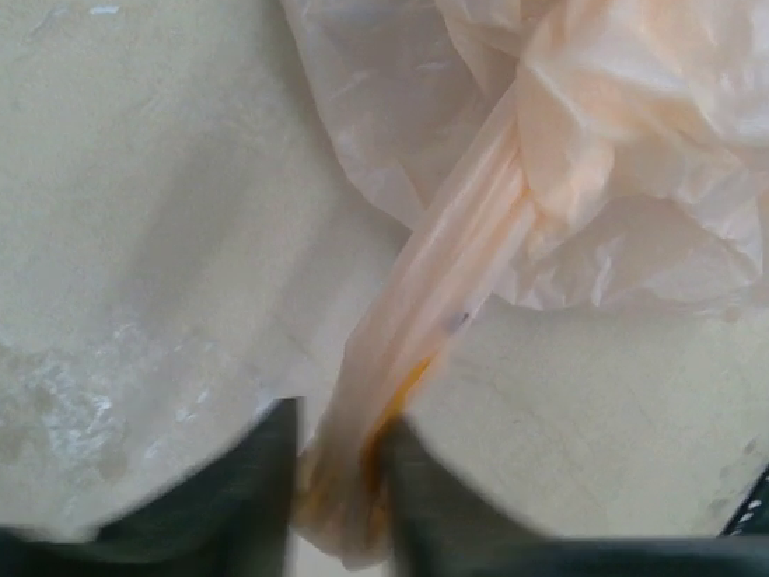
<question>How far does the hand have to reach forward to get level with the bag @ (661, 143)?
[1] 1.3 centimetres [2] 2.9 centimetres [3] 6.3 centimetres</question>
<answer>2</answer>
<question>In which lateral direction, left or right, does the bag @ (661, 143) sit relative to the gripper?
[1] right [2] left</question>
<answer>1</answer>
